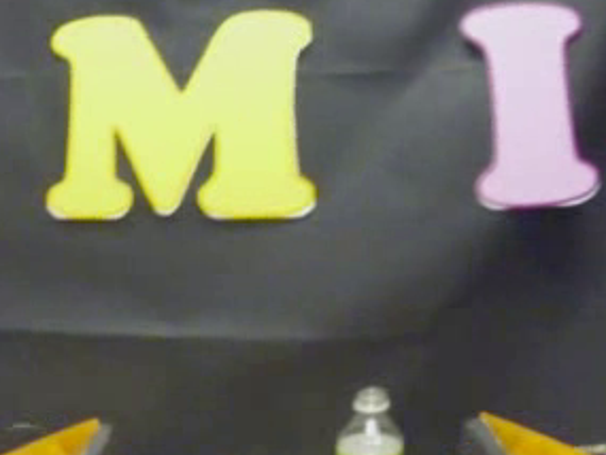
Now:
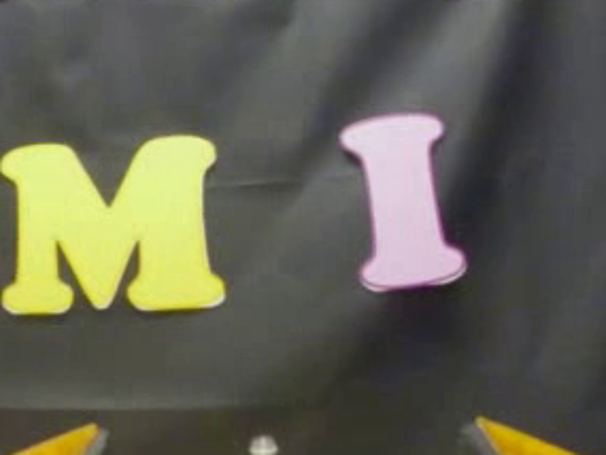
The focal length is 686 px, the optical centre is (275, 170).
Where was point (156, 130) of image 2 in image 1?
[241, 4]
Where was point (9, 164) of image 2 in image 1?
[62, 39]
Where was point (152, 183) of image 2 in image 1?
[233, 66]
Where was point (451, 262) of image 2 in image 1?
[582, 181]
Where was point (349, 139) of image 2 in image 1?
[471, 26]
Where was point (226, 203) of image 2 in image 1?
[321, 92]
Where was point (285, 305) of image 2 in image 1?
[387, 218]
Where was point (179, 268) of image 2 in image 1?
[262, 169]
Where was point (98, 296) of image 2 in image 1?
[163, 199]
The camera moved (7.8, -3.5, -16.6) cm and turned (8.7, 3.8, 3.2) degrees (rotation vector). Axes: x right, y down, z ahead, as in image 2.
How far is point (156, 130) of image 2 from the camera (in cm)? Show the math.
Match in image 1: (241, 4)
Lens distortion: too large to triangulate
Estimated depth ≈ 110.3 cm
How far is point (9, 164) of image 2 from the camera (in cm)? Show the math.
Match in image 1: (62, 39)
Lens distortion: too large to triangulate
Estimated depth ≈ 107.9 cm
